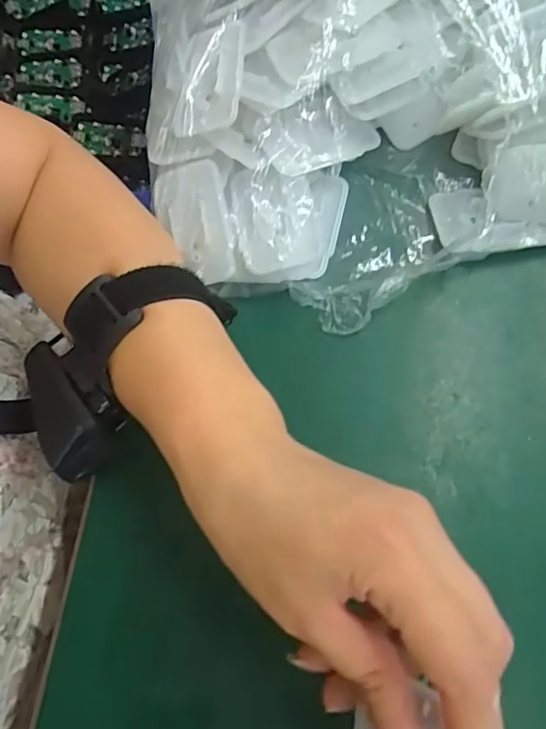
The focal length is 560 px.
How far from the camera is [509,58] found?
0.27 m

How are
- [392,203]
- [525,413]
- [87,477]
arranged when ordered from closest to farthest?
[87,477], [525,413], [392,203]

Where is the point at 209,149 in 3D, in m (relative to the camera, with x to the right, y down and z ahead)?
(-0.036, -0.123, 0.300)

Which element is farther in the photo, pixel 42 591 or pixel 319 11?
pixel 42 591

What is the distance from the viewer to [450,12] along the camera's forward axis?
0.891 ft

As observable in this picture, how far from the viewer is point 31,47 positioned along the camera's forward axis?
1.688ft

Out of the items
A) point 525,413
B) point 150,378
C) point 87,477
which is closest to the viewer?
point 150,378

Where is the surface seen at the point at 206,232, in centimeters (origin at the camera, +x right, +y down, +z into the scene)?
(-3.7, -7.4, 29.5)

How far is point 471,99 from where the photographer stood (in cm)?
28.2

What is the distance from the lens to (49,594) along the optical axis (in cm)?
35.5

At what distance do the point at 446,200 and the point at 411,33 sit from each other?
0.09 meters

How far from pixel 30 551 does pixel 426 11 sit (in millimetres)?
381

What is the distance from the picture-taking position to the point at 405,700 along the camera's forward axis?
0.20m

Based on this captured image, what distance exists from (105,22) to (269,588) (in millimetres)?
582

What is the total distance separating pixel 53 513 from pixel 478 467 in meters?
0.25

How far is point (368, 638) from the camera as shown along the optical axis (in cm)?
19.8

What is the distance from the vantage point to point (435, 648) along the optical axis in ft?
0.57

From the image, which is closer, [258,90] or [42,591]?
[258,90]

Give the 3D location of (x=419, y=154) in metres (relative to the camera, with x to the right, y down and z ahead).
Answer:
(0.088, -0.128, 0.322)

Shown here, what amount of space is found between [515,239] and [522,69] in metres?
0.09

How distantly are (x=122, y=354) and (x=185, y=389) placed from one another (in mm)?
34

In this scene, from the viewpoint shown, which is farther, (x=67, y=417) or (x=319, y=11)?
(x=319, y=11)

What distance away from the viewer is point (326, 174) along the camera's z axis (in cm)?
31.5
